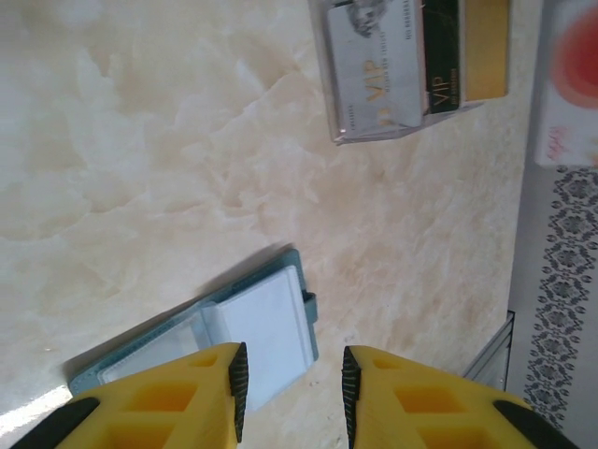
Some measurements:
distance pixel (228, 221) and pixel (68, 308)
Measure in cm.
9.7 centimetres

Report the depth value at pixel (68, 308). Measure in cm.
It's about 17.8 centimetres away.

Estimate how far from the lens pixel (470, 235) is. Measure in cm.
49.2 centimetres from the camera.

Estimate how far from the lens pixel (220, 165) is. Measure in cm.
Depth: 21.9 centimetres.

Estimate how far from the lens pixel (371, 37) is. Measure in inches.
It's 9.6 inches away.

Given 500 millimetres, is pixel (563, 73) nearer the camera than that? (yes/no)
Yes.

